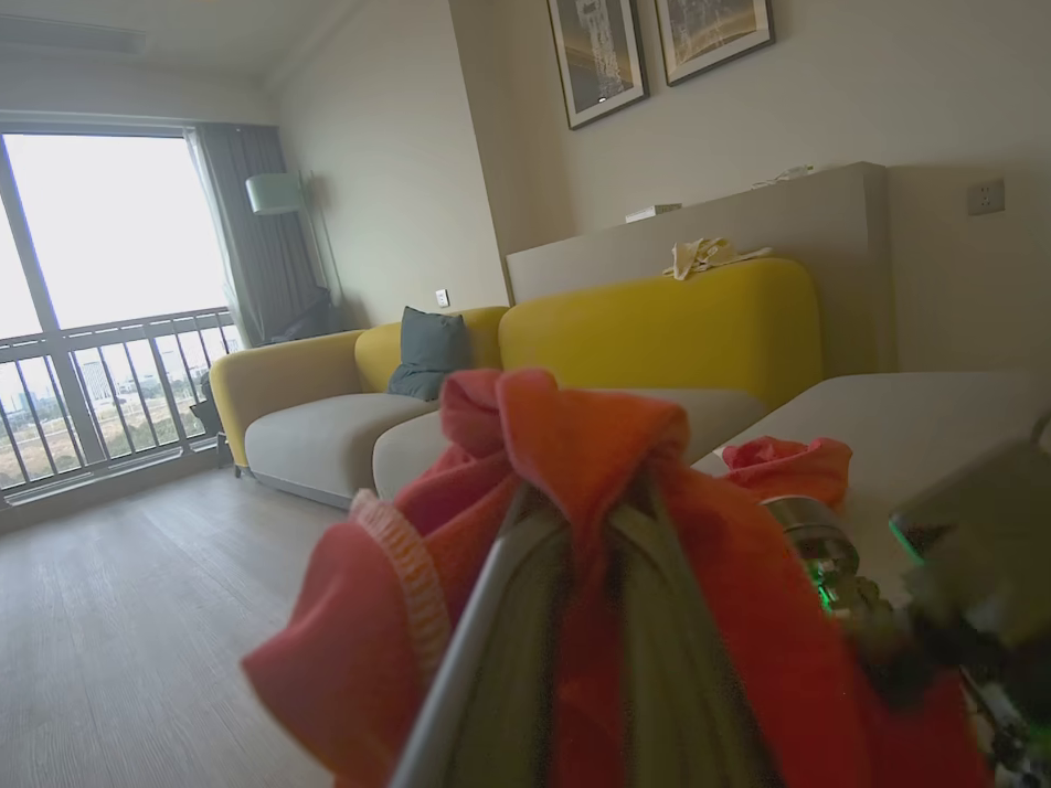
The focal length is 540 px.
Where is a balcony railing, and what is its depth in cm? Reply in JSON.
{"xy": [44, 408], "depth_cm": 261.0}
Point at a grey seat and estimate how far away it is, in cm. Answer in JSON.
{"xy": [309, 442], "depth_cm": 189.1}
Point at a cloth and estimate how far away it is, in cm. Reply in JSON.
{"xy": [701, 254], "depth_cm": 149.5}
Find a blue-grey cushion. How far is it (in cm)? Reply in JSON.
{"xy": [436, 348], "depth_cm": 203.1}
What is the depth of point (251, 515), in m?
2.10
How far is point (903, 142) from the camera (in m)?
1.53
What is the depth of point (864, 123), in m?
1.58
